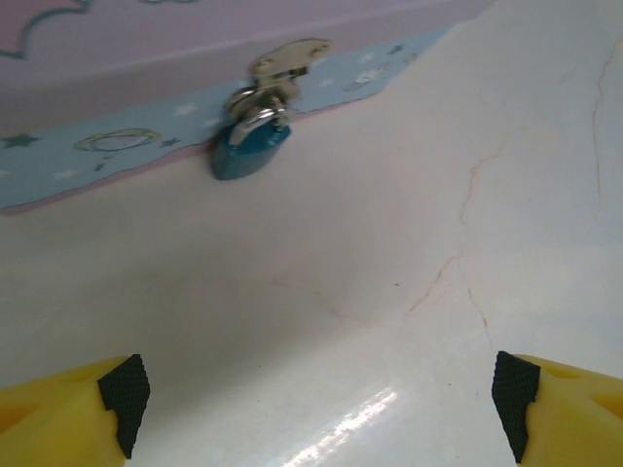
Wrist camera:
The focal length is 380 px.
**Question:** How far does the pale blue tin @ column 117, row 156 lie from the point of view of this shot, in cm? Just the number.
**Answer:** 10.9

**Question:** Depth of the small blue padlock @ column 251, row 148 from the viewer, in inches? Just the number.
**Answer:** 4.9

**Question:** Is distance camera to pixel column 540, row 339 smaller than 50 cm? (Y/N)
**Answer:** Y

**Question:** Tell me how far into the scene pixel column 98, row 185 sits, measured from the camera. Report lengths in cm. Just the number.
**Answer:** 12.7

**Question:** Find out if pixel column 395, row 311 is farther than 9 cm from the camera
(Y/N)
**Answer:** Y

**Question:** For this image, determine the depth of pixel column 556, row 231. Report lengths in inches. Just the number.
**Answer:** 8.5

